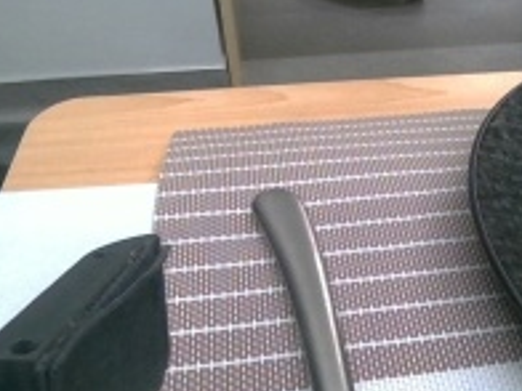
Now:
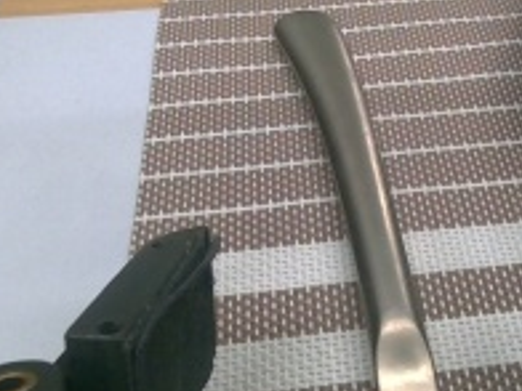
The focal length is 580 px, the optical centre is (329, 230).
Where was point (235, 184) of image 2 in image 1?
[221, 342]
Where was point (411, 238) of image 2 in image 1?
[361, 386]
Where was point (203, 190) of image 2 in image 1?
[195, 347]
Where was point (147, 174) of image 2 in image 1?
hidden
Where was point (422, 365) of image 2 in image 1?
out of view
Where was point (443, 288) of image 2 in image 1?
out of view
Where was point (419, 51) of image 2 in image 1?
[369, 222]
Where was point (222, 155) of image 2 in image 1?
[210, 316]
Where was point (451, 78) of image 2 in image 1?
[394, 246]
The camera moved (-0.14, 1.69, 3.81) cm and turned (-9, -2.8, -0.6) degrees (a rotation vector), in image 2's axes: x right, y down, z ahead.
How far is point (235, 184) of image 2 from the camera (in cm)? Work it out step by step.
Match in image 1: (221, 342)
Lens distortion: small
Without the rotation = (221, 342) rotated by (9, 2.8, 0.6) degrees = (251, 248)
Disparity in y = 248 - 184 = 64 px
Pixels from centre = 248 - 230 = 18 px
Depth = (focal length * move down - pixels from centre * move ahead) / disparity = (580 * 1.69 - 18 * 3.81) / 64 = (980.2 - 68.58) / 64 = 911.62 / 64 = 14.2 cm
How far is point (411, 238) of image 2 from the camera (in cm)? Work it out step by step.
Match in image 1: (361, 386)
Lens distortion: small
Without the rotation = (361, 386) rotated by (9, 2.8, 0.6) degrees = (387, 292)
Disparity in y = 292 - 238 = 54 px
Pixels from centre = 292 - 230 = 62 px
Depth = (focal length * move down - pixels from centre * move ahead) / disparity = (580 * 1.69 - 62 * 3.81) / 54 = (980.2 - 236.22) / 54 = 743.98 / 54 = 13.8 cm
